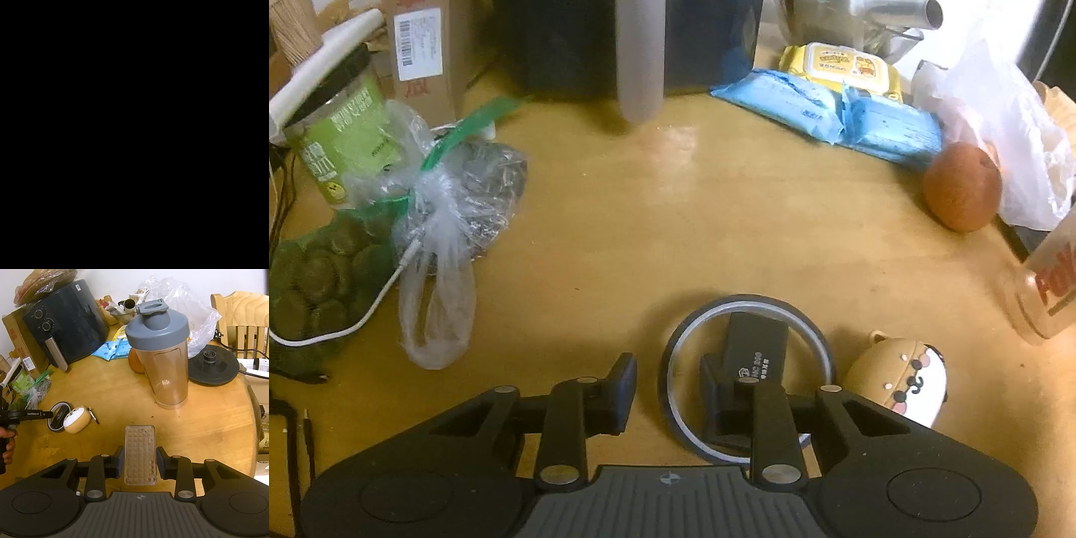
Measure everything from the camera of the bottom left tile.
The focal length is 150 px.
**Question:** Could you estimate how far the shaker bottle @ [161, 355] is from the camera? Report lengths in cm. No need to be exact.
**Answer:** 20 cm

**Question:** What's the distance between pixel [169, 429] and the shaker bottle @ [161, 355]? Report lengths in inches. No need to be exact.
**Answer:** 6 in

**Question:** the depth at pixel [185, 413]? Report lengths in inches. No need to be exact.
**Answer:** 11 in

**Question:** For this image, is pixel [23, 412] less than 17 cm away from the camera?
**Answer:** nope

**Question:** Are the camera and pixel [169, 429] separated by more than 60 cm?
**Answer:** nope

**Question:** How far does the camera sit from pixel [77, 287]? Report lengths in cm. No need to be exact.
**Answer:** 39 cm

